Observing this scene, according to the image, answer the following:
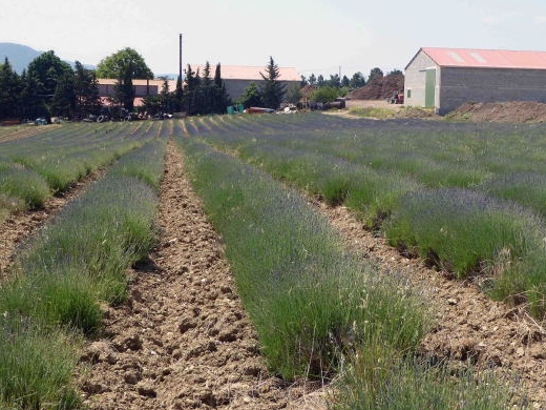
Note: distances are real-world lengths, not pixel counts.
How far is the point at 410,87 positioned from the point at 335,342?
186 ft

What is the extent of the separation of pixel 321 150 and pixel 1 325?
1384 cm

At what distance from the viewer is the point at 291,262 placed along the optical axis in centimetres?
459

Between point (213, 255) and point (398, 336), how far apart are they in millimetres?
3772

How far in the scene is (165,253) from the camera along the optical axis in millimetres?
7533

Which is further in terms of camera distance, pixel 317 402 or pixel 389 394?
pixel 317 402

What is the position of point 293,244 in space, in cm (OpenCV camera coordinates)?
(15, 29, 513)

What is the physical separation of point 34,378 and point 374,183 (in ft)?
21.7

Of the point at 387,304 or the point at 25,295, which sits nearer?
the point at 387,304

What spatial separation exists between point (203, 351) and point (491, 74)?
51.3 metres

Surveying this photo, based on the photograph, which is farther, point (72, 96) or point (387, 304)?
point (72, 96)

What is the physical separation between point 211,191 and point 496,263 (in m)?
5.49

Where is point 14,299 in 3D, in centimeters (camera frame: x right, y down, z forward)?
(-163, 59, 433)

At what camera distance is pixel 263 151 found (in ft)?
54.9

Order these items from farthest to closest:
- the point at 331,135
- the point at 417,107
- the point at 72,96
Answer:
the point at 72,96, the point at 417,107, the point at 331,135

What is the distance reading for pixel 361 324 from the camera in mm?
3663

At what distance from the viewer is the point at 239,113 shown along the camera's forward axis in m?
68.6

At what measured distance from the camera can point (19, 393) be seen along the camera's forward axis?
3181mm

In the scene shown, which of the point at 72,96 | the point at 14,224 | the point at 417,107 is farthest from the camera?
the point at 72,96

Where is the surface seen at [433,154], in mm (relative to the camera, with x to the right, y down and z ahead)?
(3358, -1069, 14408)

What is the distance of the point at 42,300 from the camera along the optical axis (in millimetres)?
4399

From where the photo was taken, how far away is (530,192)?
769cm

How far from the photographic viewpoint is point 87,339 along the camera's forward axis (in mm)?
4512
